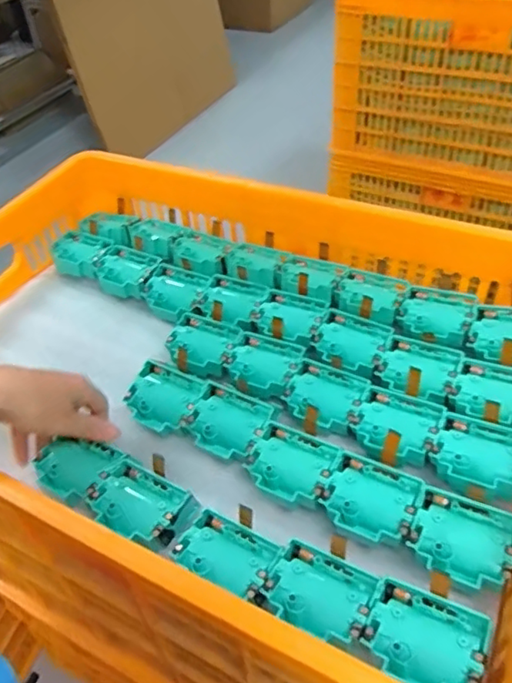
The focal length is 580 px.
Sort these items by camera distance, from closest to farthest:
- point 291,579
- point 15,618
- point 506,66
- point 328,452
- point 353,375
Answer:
point 291,579, point 328,452, point 353,375, point 15,618, point 506,66

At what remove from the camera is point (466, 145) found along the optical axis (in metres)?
1.394

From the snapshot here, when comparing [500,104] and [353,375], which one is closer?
[353,375]

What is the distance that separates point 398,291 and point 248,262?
18.2cm

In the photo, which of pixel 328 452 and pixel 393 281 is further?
pixel 393 281

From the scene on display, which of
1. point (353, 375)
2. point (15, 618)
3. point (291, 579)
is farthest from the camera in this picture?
point (15, 618)

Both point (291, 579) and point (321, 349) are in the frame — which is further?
point (321, 349)

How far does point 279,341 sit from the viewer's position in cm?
64.2

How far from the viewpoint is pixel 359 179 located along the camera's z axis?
1.598 meters

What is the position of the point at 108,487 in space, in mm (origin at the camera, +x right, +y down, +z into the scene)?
(-131, 127, 513)

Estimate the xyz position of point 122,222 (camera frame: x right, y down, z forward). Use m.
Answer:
(-0.189, -0.169, 0.801)

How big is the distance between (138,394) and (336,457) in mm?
206

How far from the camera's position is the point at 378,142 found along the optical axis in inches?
58.83

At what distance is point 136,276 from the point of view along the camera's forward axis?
72.0cm

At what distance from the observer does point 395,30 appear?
1.252 meters

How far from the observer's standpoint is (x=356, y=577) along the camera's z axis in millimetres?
452

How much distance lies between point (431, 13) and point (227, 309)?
92.2 cm

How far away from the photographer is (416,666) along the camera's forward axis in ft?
1.317

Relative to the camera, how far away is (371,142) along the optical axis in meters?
1.498

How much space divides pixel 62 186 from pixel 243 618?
60.5cm

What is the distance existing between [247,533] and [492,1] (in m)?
1.178

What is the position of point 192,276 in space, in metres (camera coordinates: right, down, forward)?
(-0.081, -0.083, 0.723)

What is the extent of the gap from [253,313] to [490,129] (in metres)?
0.974
